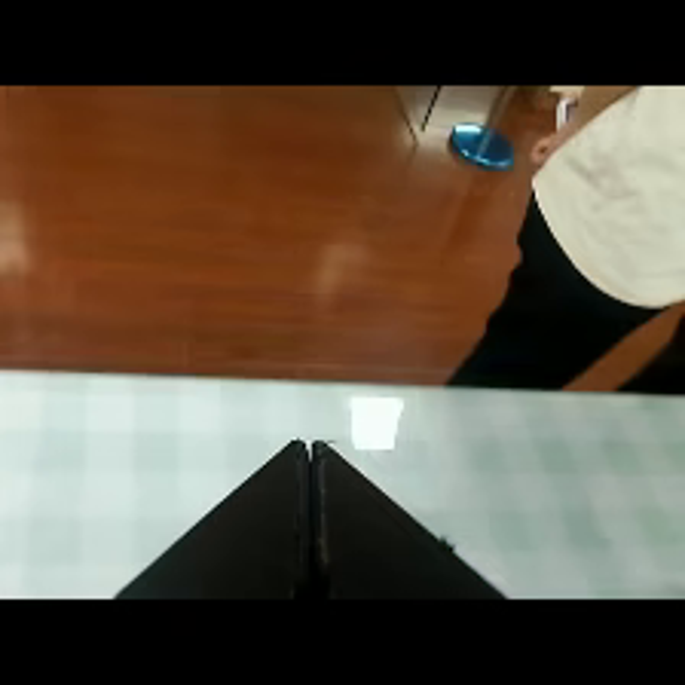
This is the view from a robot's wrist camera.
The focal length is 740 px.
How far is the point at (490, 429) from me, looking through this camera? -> 72.7 centimeters
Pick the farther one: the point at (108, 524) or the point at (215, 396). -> the point at (215, 396)
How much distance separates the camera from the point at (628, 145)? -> 74.5 centimeters
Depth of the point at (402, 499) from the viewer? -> 65.0 centimeters
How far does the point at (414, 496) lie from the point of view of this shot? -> 65.4 centimeters
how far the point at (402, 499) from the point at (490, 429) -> 13.5 centimeters
